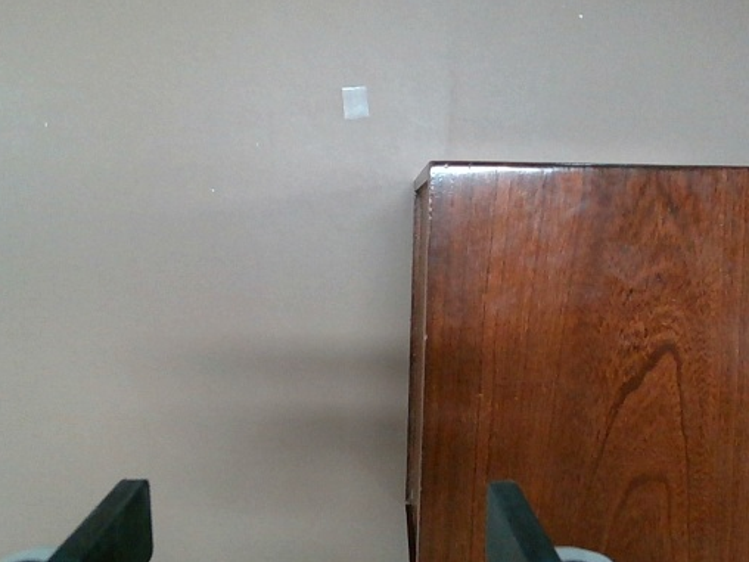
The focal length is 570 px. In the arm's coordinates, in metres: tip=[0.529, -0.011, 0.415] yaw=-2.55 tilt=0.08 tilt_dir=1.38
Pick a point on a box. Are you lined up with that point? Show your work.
Box: at (614, 397)
Spot straight below the gripper: (368, 287)
Offset right in the picture ≈ 0.167 m
Offset up in the picture ≈ -0.044 m
Picture right, in the arm's axes = (cos(yaw), sin(yaw)) = (cos(-2.55), sin(-2.55)) = (-0.830, -0.558)
Picture up, in the arm's axes = (-sin(yaw), cos(yaw)) = (0.558, -0.830)
Move = offset right × picture right + offset up × picture up = 0.167 × (-0.830, -0.558) + (-0.044) × (0.558, -0.830) = (-0.163, -0.057) m
New position = tip + move = (0.529, -0.011) + (-0.163, -0.057) = (0.366, -0.068) m
Distance to move = √((-0.163)² + (-0.057)²) = 0.173 m
Lined up (within 0.02 m)? 0.173 ≥ 0.02, so no
